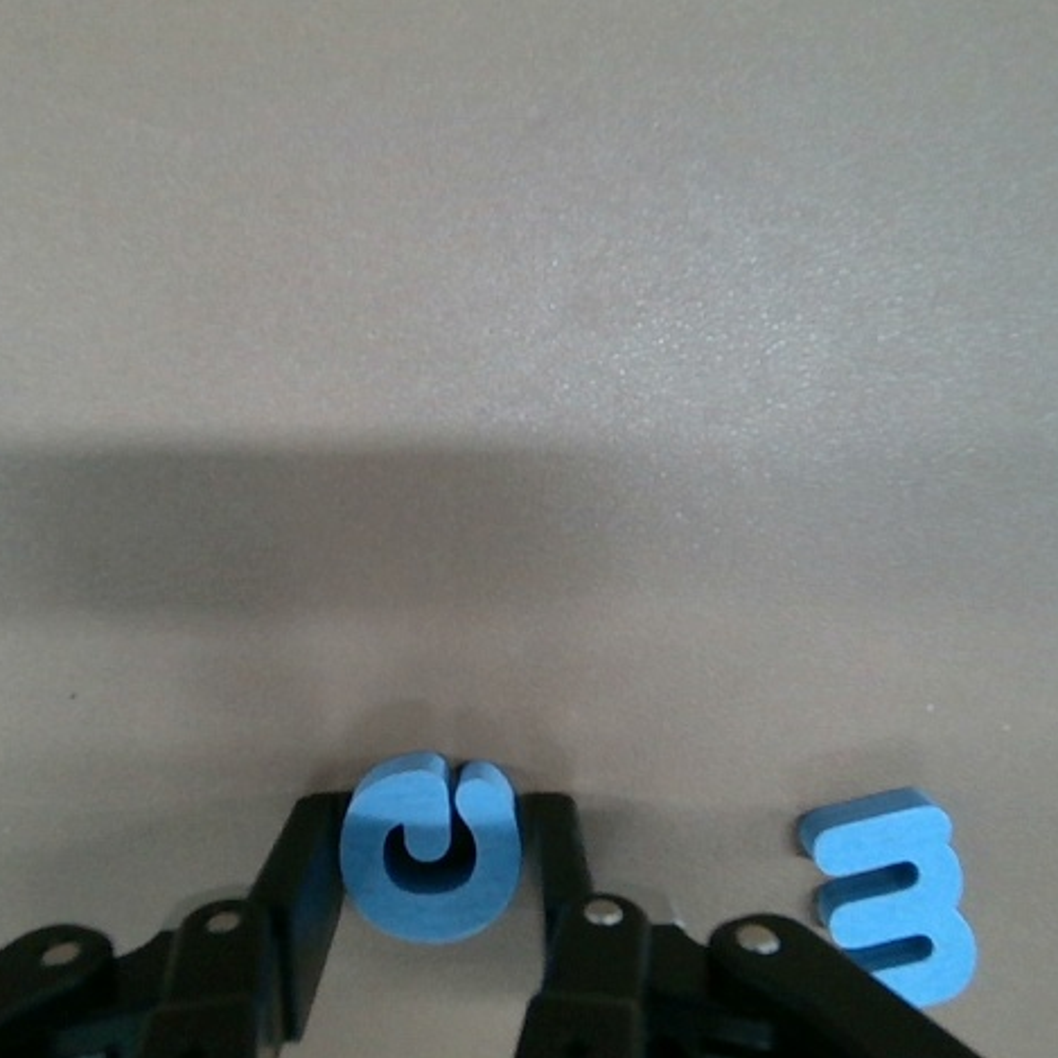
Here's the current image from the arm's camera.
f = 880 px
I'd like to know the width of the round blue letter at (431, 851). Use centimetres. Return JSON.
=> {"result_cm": 3.0}
